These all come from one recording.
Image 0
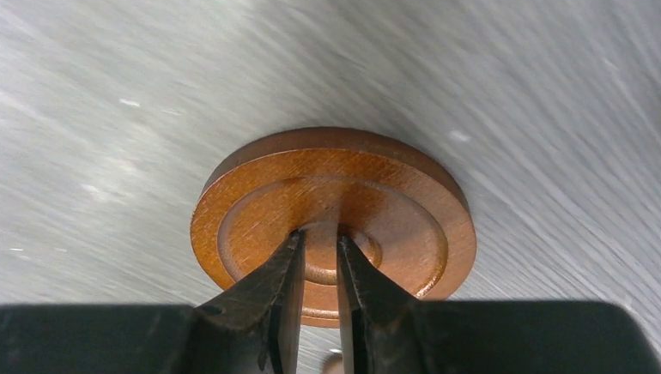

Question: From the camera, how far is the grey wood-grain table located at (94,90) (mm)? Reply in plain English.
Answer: Along the camera's viewing axis, the grey wood-grain table located at (94,90) is 114 millimetres out.

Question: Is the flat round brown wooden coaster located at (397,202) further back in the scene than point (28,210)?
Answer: no

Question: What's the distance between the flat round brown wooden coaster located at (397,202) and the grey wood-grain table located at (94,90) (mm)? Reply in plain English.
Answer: In the real scene, the flat round brown wooden coaster located at (397,202) and the grey wood-grain table located at (94,90) are separated by 103 millimetres, point to point.

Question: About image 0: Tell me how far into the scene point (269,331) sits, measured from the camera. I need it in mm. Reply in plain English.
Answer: Point (269,331) is at a depth of 64 millimetres.

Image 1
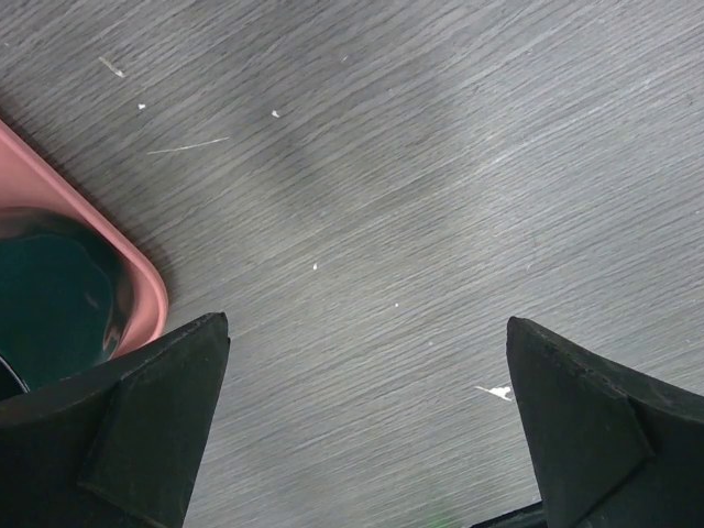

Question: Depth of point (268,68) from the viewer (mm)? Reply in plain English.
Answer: The camera sees point (268,68) at a depth of 196 millimetres.

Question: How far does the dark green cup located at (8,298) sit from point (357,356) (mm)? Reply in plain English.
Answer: The distance from point (357,356) to the dark green cup located at (8,298) is 156 millimetres.

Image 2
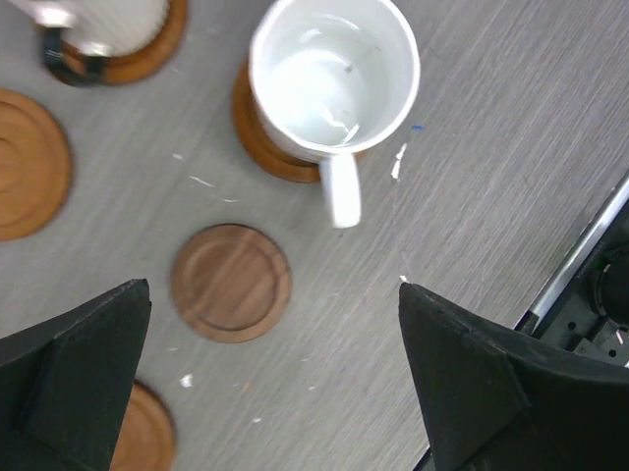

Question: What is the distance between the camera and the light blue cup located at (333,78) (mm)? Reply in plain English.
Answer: The light blue cup located at (333,78) sits 300 millimetres from the camera.

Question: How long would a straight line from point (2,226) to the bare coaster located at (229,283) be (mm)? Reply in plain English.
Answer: Going straight from point (2,226) to the bare coaster located at (229,283) covers 169 millimetres.

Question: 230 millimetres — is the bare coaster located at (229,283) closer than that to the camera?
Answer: no

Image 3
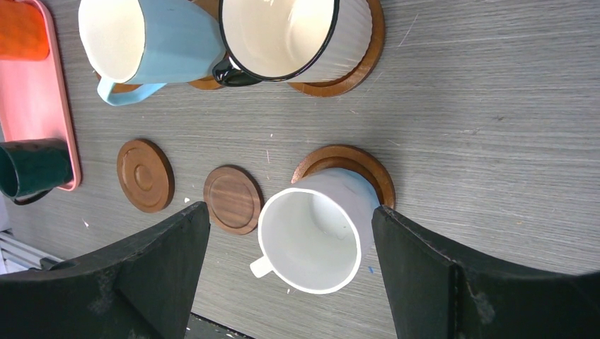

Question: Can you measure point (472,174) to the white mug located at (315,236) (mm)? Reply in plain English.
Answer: Between point (472,174) and the white mug located at (315,236), the distance is 157 millimetres.

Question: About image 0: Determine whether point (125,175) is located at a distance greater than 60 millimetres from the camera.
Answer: yes

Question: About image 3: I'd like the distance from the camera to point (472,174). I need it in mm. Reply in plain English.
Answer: Measured from the camera, point (472,174) is 259 millimetres away.

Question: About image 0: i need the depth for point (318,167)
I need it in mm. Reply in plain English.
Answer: The camera is separated from point (318,167) by 121 millimetres.

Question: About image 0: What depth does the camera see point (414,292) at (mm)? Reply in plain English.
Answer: The distance between the lens and point (414,292) is 159 millimetres.

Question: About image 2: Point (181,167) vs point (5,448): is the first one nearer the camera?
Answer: no

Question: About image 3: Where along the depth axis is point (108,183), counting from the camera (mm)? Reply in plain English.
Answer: The distance from the camera to point (108,183) is 500 millimetres.

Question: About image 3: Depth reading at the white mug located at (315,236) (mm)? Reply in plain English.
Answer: The z-distance from the camera to the white mug located at (315,236) is 316 millimetres.

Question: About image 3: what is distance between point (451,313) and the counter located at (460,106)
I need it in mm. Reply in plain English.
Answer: As the crow flies, point (451,313) to the counter located at (460,106) is 221 millimetres.

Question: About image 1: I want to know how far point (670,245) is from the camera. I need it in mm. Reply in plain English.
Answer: The depth of point (670,245) is 224 millimetres.

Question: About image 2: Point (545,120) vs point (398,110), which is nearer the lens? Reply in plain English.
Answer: Depth-wise, of point (545,120) and point (398,110), the nearer is point (398,110).

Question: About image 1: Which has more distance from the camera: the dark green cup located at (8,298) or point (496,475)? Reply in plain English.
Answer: Comparing how far point (496,475) and the dark green cup located at (8,298) are from the camera, the farther is point (496,475).

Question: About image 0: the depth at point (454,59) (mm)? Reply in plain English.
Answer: Looking through the camera, point (454,59) is about 101 millimetres away.

